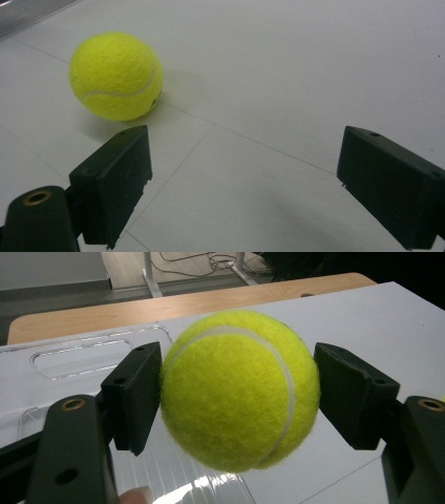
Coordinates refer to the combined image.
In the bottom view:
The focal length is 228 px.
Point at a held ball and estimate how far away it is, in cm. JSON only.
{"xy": [239, 390], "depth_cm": 7.9}
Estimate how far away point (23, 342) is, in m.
0.321
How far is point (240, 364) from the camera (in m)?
0.080
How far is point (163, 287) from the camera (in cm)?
169.1
